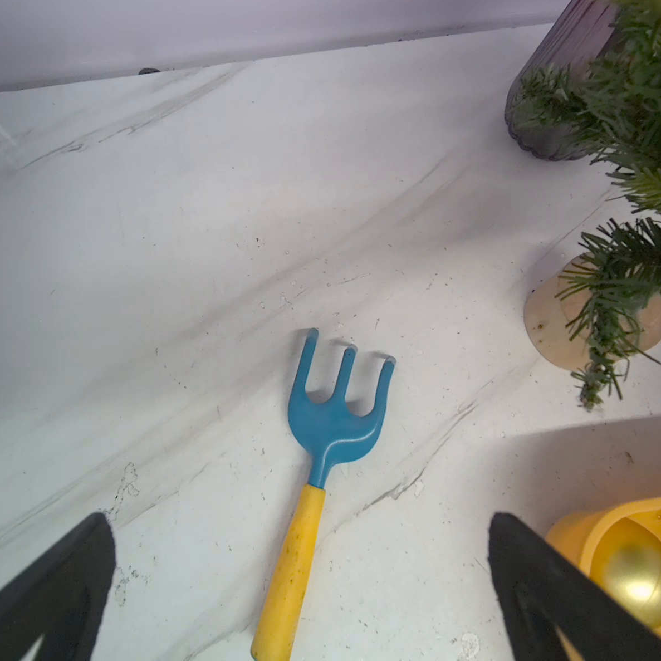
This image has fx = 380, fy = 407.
If you want to line up with the gold ornament at (635, 571), is it a left or a right move?

right

Check the distance from my fingertips to the yellow handle at (294, 589). I need it in inches. Just the number.

7.3

In the gripper's camera frame: up or down to point at the gold ornament at (635, 571)?

down

How far does the hand have to reach forward to get level with the gold ornament at (635, 571) in inches? Just the number.

2.9

